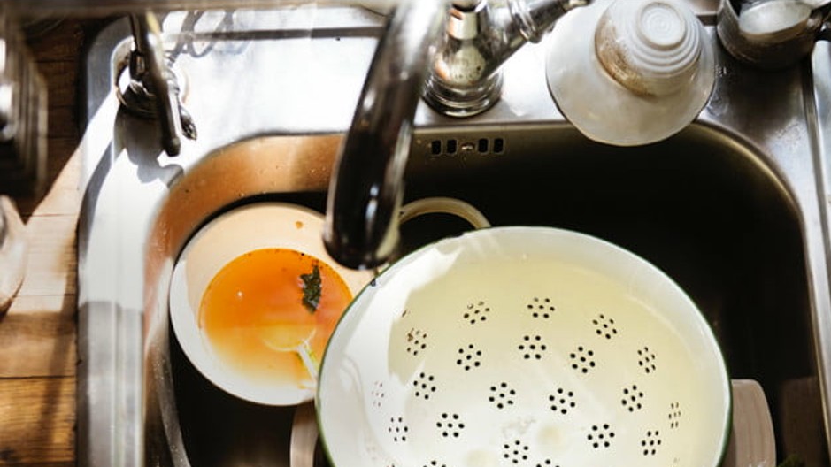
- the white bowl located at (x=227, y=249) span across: 13.3 centimeters
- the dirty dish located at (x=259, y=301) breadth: 13.9 centimeters
